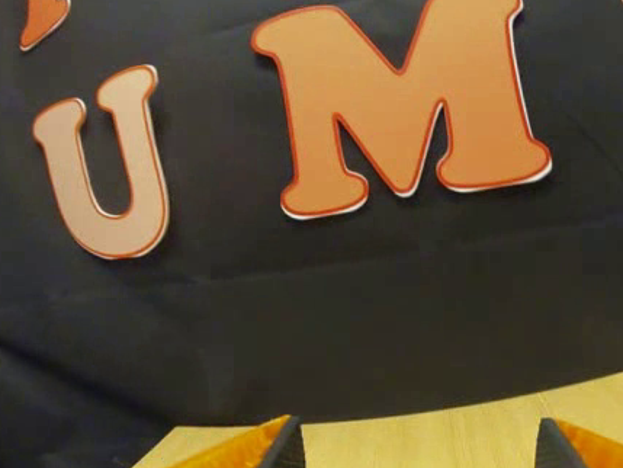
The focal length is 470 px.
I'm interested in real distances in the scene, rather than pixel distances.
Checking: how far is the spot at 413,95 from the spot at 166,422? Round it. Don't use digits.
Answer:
Eighty-two centimetres
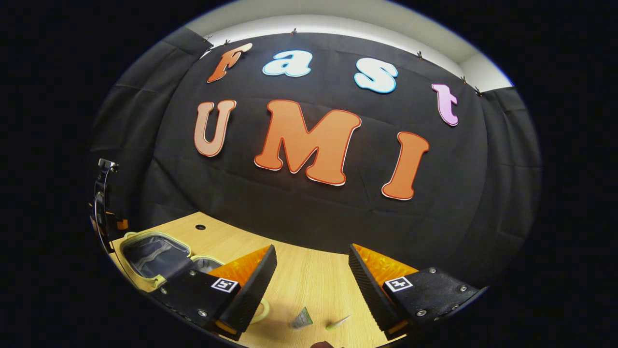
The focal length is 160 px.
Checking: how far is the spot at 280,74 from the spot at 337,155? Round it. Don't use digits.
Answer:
Forty-eight centimetres
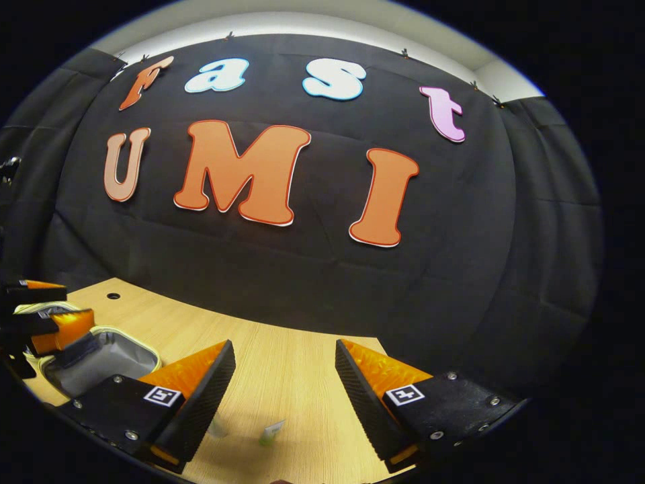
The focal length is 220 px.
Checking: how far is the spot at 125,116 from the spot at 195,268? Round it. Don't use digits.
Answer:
Seventy-seven centimetres
